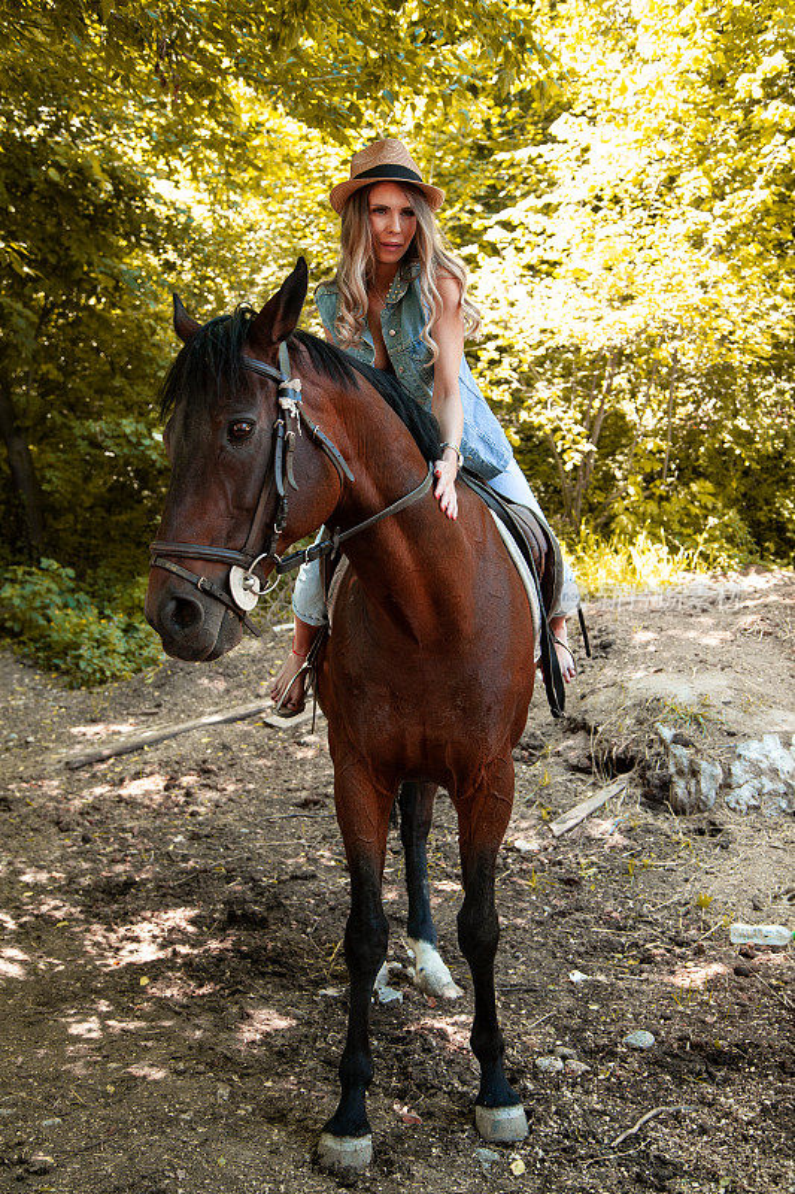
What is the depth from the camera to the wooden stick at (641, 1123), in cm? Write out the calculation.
Opposite edges: (610, 1145), (691, 1106)
Real size parallel to the image plane ≈ 27.5 cm
Size in pixels = √((691 − 610)² + (1145 − 1106)²) = 90 px
Focal length ≈ 880 px
Depth = focal length × real size ÷ size in pixels = 880 × 27.5 ÷ 90 = 268.9 cm
